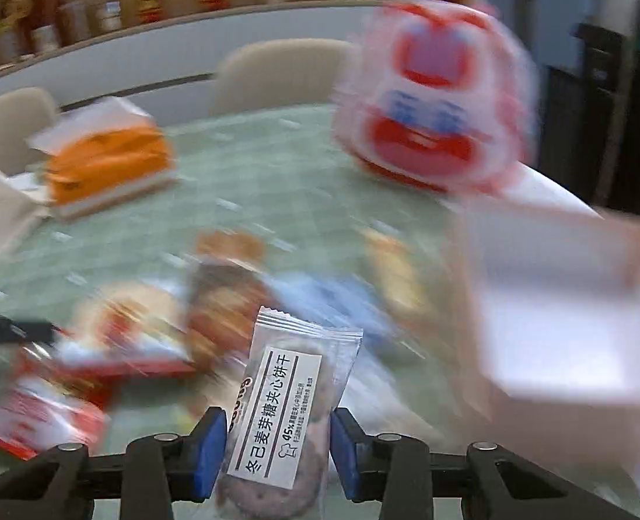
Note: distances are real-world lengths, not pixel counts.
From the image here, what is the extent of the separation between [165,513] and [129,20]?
5.380 feet

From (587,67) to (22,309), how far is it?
246.5 cm

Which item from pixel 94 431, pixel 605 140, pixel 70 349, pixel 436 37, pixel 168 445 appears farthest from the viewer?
pixel 605 140

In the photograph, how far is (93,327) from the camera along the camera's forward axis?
0.894ft

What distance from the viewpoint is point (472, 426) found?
0.196m

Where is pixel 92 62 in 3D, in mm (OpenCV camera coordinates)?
(-687, -649, 1137)

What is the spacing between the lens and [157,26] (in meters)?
1.135

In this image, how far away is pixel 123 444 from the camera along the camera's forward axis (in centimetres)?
22.8

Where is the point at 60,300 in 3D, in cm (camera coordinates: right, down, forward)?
(-23.5, 3.1, 34.6)

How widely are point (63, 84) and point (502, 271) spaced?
137.7cm

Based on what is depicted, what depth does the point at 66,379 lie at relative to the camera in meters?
0.248

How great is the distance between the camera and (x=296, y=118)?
623 mm

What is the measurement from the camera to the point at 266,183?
50.6cm

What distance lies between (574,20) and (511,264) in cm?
259.5

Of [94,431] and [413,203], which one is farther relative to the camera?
[413,203]

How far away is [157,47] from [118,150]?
0.898 m

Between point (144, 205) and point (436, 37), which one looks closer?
point (436, 37)

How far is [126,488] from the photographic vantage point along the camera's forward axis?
0.063 m

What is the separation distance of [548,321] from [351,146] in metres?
0.283

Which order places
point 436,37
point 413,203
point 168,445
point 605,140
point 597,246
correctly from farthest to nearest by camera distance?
1. point 605,140
2. point 413,203
3. point 436,37
4. point 597,246
5. point 168,445

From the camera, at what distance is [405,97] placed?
42.4 centimetres

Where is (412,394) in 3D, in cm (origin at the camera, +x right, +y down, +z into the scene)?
(5.9, 8.2, 25.9)

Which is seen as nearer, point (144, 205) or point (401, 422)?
point (401, 422)
